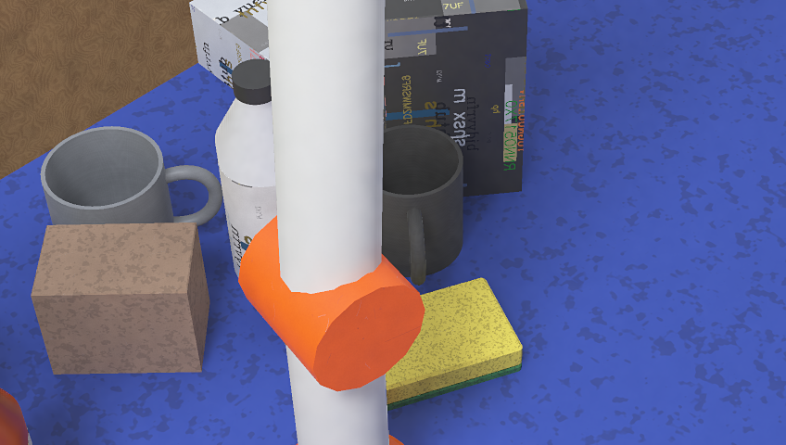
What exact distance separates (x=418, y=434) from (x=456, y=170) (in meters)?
0.182

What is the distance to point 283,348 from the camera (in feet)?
3.451

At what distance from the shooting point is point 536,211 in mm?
1136

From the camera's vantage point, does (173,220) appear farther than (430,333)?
Yes

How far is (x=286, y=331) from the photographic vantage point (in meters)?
0.793

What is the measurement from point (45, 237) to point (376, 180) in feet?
1.158

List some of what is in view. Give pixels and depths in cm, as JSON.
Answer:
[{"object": "mug", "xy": [424, 215], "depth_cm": 105.2}, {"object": "sponge", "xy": [455, 346], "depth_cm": 101.6}]

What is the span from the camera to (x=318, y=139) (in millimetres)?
709

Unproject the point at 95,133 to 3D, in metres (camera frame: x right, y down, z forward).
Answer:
(-0.208, -0.062, 1.093)

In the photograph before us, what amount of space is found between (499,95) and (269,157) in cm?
17.9

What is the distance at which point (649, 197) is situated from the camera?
1142 millimetres

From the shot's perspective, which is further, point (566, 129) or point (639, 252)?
point (566, 129)

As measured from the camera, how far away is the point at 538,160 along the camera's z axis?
1.174 meters

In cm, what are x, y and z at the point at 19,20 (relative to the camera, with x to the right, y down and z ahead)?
(-36.6, -19.7, 153.5)

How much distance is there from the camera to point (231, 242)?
1.080m

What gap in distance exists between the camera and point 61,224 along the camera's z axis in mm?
1060

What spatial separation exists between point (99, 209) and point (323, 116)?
1.230ft

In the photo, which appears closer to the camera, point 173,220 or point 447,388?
point 447,388
